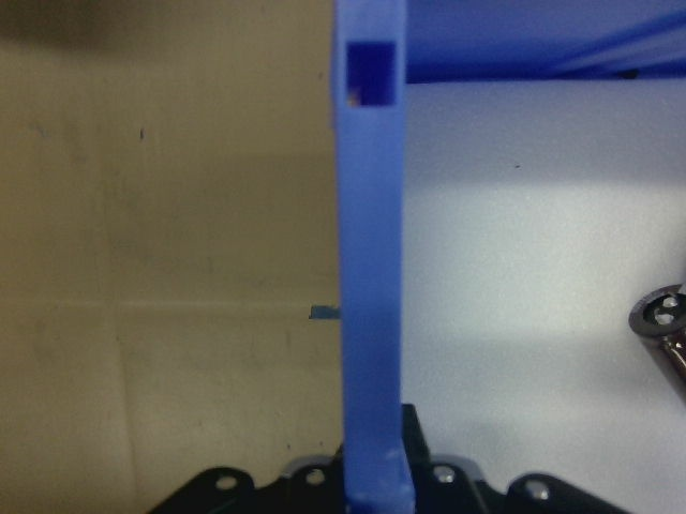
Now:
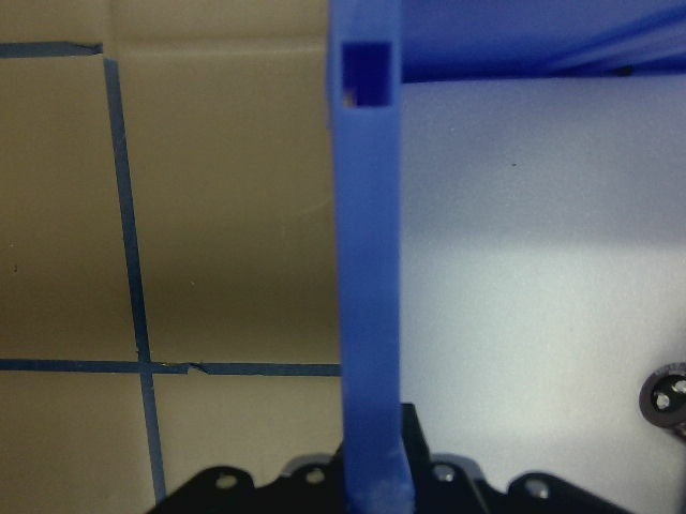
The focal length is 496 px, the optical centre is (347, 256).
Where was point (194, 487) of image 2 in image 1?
on the gripper
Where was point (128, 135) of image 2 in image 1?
out of view
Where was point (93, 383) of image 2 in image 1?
out of view
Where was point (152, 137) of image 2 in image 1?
out of view
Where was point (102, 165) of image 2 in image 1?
out of view
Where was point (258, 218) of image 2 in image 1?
out of view
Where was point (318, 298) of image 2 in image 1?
out of view
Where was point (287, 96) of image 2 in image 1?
out of view
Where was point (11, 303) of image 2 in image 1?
out of view
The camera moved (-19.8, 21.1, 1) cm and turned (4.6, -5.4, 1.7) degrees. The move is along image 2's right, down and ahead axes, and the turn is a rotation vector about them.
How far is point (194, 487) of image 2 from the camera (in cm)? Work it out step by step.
In image 1: it moves with the camera, so can't triangulate
Estimated depth ≈ 10.8 cm
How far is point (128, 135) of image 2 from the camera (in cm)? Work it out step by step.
In image 1: out of view, so can't triangulate
Estimated depth ≈ 35.7 cm
